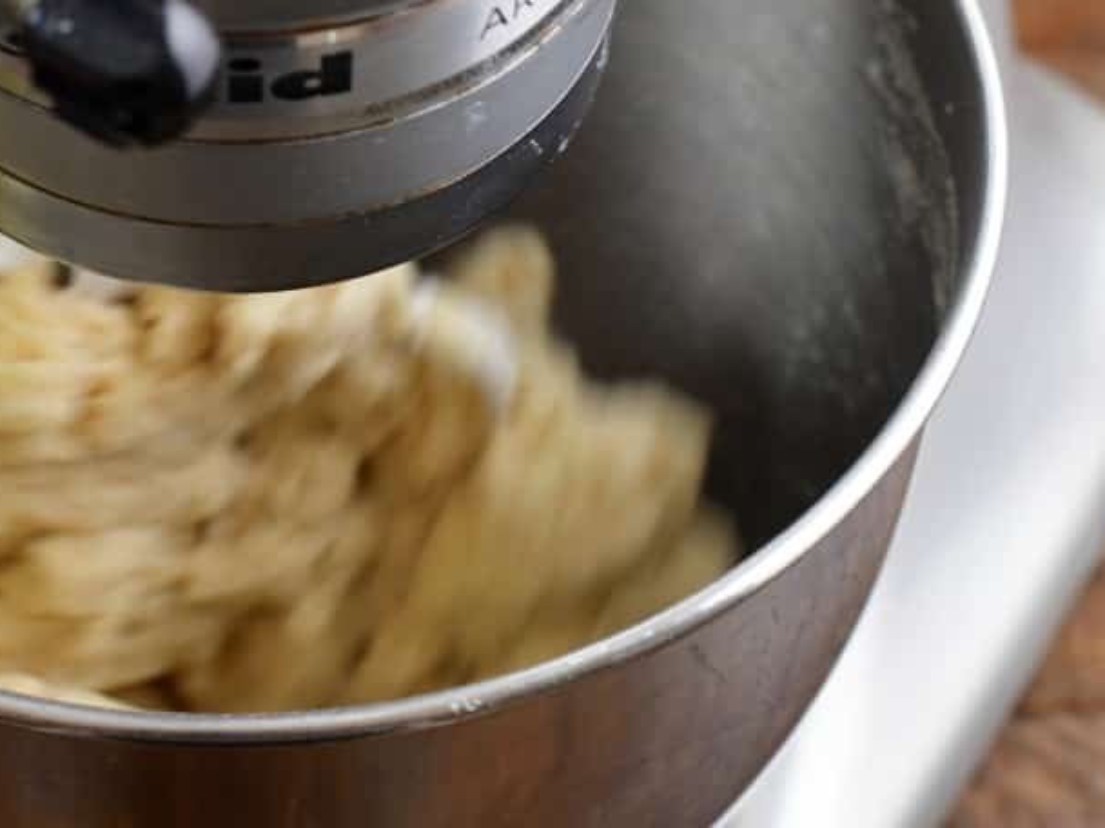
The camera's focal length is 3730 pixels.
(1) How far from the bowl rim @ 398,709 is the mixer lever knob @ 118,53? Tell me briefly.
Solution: ~11.6 centimetres
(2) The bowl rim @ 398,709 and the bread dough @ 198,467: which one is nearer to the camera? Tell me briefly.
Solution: Looks like the bowl rim.
